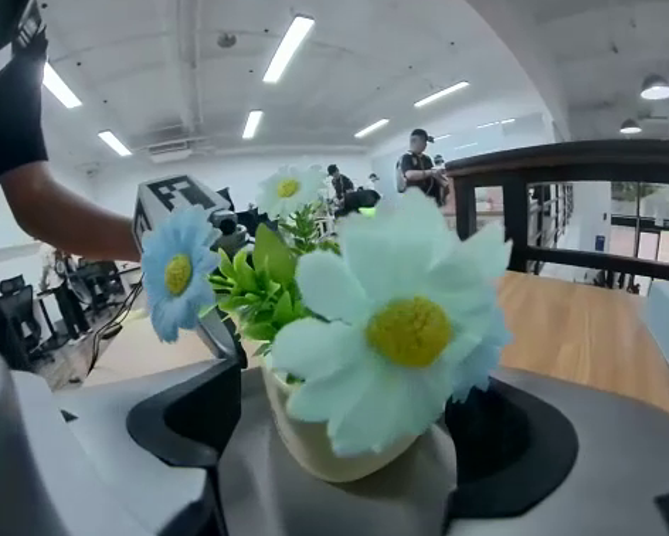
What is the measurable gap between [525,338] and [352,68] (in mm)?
4822

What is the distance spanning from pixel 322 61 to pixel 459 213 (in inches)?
163.75

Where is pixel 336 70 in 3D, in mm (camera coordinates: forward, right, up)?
(3122, 9, 3708)

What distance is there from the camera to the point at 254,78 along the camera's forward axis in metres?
2.919

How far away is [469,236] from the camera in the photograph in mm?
535

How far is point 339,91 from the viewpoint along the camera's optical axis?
12.867 feet

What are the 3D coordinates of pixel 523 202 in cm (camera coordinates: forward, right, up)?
(37.8, 43.2, 14.6)

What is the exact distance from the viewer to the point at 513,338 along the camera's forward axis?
0.207 metres

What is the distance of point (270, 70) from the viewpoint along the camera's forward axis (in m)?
1.936

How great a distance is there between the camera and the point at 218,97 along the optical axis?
3.142 m

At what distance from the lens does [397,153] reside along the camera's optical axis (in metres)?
5.123

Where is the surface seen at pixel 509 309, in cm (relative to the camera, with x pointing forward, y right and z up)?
(26.0, 25.7, -6.5)

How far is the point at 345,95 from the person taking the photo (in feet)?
13.613

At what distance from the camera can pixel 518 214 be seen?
0.397m

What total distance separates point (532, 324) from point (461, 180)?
0.420 m
